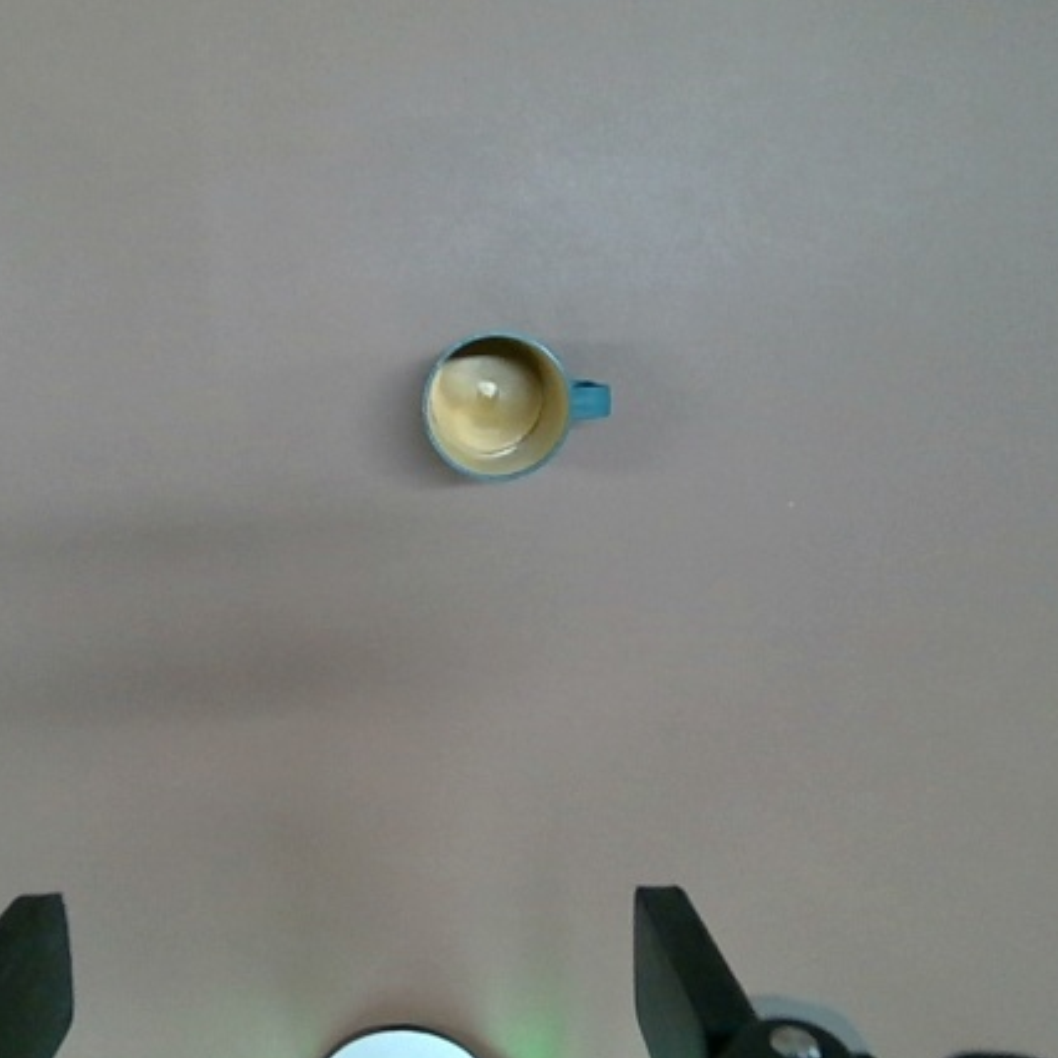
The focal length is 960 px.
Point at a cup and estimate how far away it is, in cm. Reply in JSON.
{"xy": [500, 403], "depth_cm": 61.9}
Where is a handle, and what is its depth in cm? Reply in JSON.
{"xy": [589, 398], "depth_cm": 59.9}
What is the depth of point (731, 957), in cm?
71.0
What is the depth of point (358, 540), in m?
0.65
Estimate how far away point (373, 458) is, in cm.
63.4
